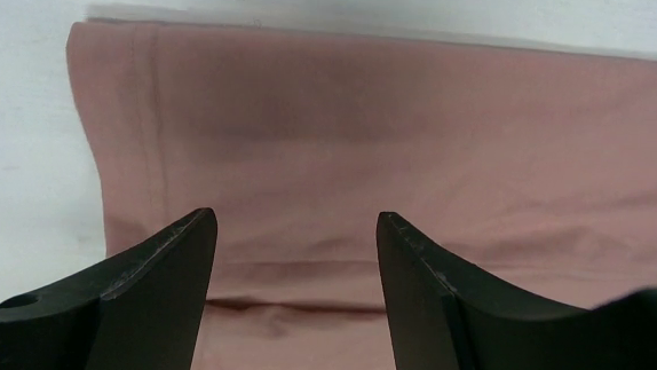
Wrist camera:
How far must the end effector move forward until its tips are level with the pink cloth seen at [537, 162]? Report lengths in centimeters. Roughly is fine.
4 cm
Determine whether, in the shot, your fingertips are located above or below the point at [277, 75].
below
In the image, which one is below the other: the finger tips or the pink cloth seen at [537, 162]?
the finger tips
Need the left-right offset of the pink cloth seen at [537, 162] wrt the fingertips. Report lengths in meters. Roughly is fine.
0.10 m right
